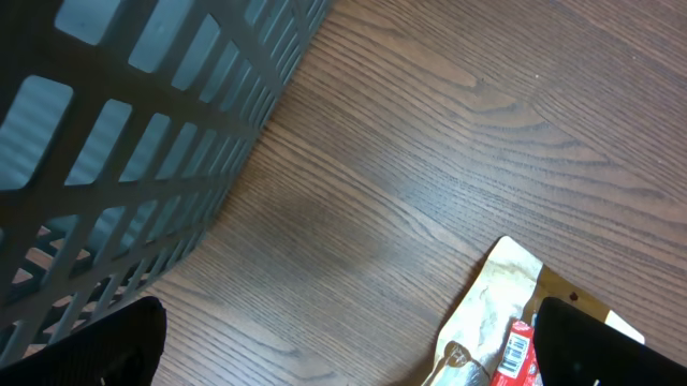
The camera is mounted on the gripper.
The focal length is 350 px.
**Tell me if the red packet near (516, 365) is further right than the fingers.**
yes

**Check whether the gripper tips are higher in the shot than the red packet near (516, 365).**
yes

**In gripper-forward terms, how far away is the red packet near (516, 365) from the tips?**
11.8 centimeters

